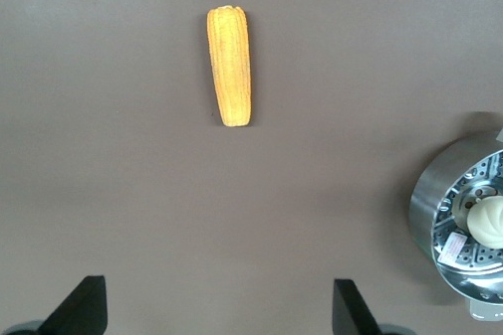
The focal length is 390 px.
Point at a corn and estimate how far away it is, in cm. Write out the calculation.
Location: (227, 31)
Edge pixels: (224, 6), (236, 126)
Span in the image = sqrt((236 - 224)^2 + (126 - 6)^2) = 121 px
True span ≈ 15.3 cm
Distance = focal length * true span / span in the image = 390 * 15.3 / 121 = 49.3 cm
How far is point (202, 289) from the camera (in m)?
0.622
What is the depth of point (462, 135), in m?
0.558
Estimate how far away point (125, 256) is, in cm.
60.5
